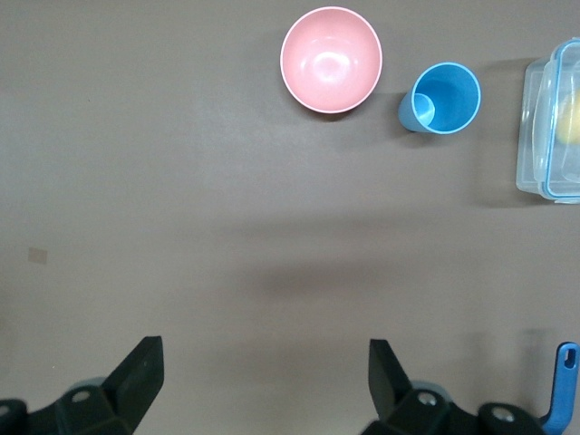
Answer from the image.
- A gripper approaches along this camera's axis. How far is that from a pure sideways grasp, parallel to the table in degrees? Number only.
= 82
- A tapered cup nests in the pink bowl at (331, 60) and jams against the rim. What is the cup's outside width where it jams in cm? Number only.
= 12.5
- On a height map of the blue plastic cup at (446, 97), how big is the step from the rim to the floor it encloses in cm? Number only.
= 9.7
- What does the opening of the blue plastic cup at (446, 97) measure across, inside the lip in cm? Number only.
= 7.7
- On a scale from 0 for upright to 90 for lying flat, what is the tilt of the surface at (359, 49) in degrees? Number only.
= 45
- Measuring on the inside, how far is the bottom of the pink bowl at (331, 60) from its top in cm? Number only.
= 3.9
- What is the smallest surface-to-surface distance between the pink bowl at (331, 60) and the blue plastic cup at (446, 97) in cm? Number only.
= 3.9
